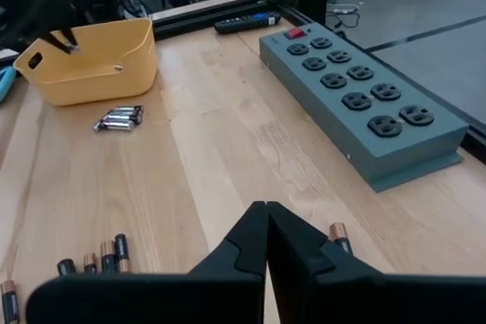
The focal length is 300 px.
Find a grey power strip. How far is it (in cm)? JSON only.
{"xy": [397, 134], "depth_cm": 29.6}
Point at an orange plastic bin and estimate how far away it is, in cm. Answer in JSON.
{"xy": [115, 61], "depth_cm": 55.2}
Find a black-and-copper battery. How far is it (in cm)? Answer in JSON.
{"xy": [7, 286], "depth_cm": 27.2}
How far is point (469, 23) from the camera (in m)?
2.156
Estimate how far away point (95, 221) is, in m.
0.319
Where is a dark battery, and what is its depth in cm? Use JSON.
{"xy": [107, 246], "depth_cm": 29.1}
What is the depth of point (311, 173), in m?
0.328
